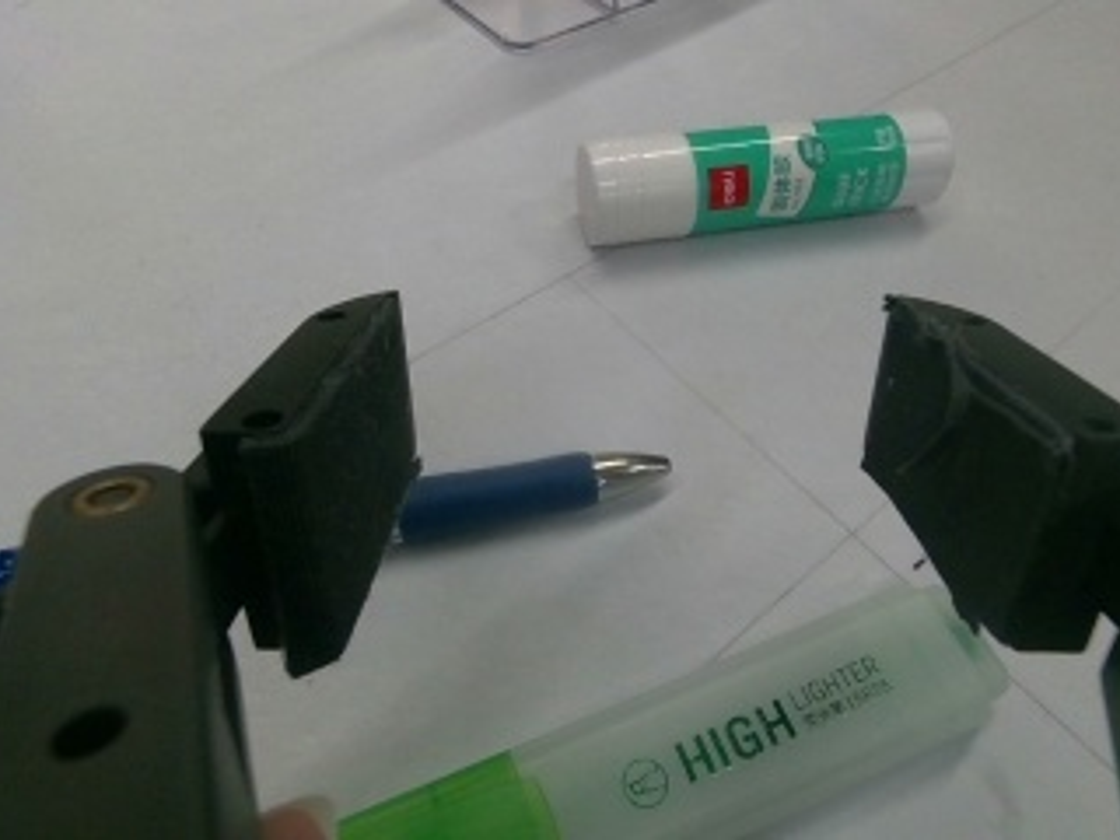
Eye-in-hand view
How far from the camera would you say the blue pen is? 14.8 cm.
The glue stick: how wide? 2.4 cm.
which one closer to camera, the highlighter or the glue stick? The highlighter.
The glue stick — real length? 9.8 cm.
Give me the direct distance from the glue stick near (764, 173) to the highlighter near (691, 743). 13.4 cm.
